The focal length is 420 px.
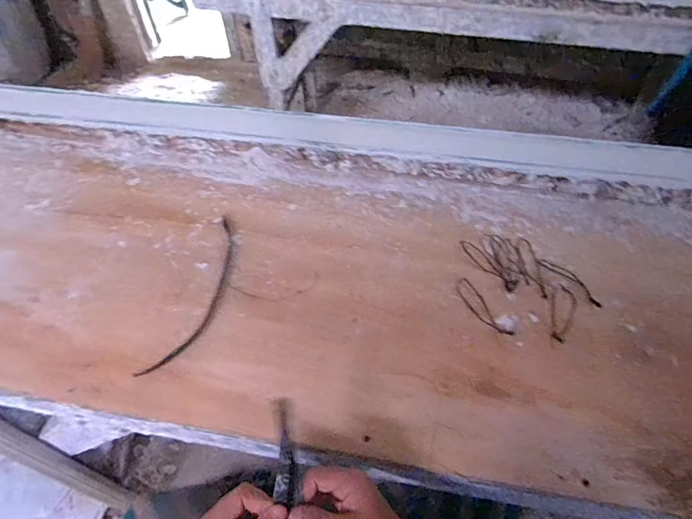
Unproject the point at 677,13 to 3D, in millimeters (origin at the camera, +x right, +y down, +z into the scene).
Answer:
(1021, -757, 1295)

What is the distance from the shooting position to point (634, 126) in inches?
88.15

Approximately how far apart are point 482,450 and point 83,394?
47.1cm

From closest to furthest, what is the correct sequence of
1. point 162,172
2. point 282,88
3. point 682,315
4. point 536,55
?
point 682,315, point 162,172, point 282,88, point 536,55

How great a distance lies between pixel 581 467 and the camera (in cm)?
45.7

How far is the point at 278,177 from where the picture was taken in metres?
0.756

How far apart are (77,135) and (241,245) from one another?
47.4 centimetres

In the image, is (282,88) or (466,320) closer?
(466,320)

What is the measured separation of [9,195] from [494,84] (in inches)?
95.77

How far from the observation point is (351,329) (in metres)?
0.565

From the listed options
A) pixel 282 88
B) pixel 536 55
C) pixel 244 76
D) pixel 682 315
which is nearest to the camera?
pixel 682 315

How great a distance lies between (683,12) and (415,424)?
1.545 metres

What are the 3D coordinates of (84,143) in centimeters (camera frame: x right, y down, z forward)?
(-51.6, -22.9, 83.0)

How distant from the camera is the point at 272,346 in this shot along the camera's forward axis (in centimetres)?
54.7

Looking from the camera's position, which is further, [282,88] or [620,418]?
[282,88]

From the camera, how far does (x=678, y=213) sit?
70.1 centimetres

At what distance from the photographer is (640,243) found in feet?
2.192

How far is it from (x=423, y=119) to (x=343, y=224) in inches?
82.29

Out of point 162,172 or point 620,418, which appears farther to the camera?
point 162,172

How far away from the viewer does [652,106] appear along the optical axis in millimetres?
1683

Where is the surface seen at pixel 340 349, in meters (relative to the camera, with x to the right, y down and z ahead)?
(-0.007, 0.116, 0.546)

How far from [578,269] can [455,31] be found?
1.093 metres

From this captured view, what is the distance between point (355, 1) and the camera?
137.3cm
